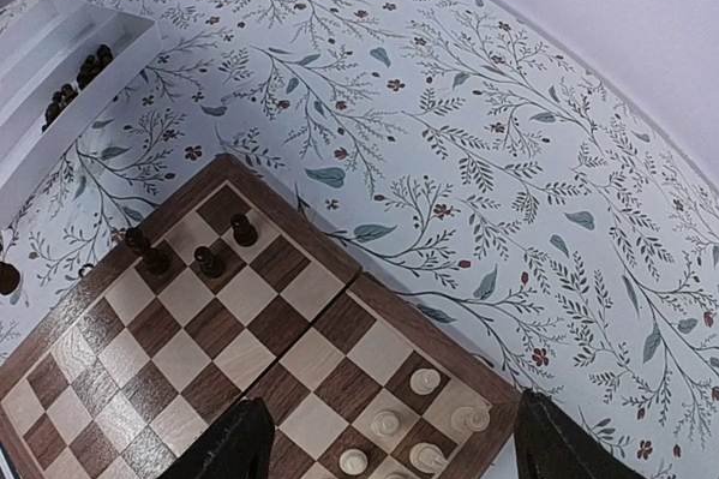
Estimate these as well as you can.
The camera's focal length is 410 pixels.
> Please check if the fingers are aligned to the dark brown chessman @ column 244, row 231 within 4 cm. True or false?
False
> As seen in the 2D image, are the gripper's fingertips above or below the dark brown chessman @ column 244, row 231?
Below
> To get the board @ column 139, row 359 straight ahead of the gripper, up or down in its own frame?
Down
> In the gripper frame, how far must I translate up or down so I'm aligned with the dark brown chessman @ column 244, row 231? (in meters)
Down 0.033 m
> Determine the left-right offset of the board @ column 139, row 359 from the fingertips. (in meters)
Left 0.158 m
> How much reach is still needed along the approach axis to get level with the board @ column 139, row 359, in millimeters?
94 mm
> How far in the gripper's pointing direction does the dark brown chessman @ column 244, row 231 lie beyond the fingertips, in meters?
0.161 m
